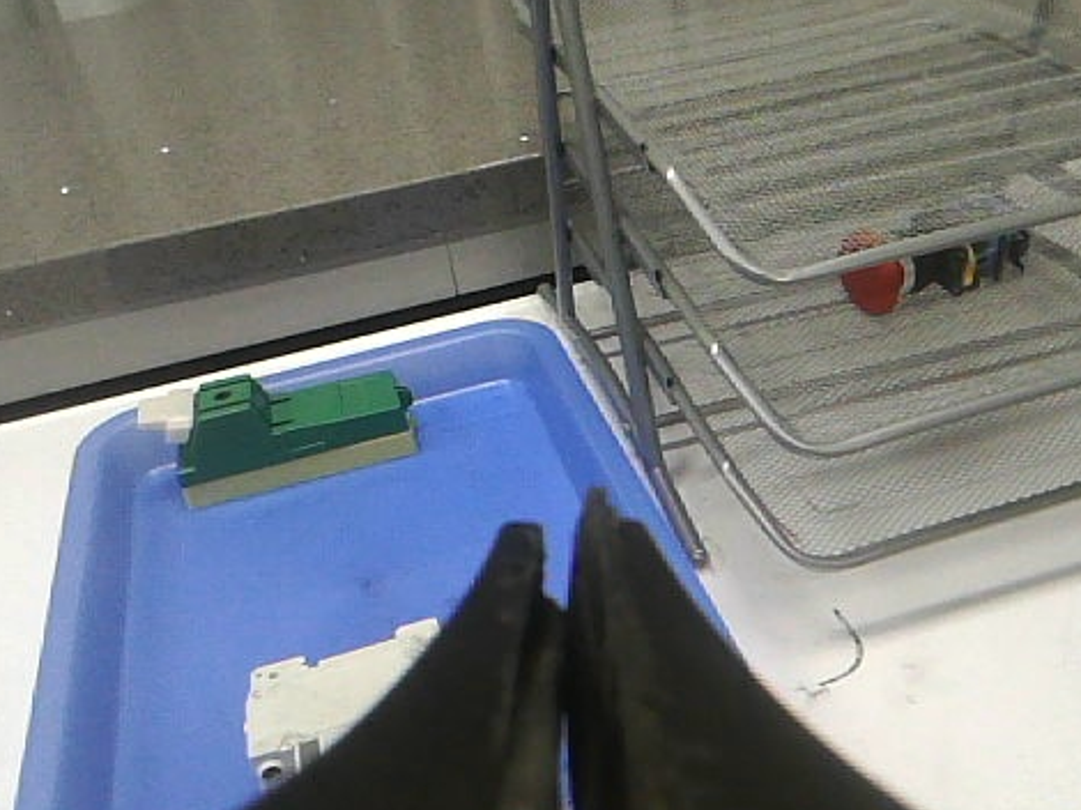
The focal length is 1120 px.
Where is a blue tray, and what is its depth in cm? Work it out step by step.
Position in the image: (178, 597)
Opposite edges: (32, 710), (605, 424)
Span in the image = sqrt((605 - 32)^2 + (710 - 424)^2) = 640 px
True span ≈ 27.2 cm
Depth = focal length * true span / span in the image = 1120 * 27.2 / 640 = 47.6 cm
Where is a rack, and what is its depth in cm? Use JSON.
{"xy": [801, 113], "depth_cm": 54.4}
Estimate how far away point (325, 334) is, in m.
0.73
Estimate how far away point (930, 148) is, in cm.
48.4
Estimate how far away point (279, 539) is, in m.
0.55
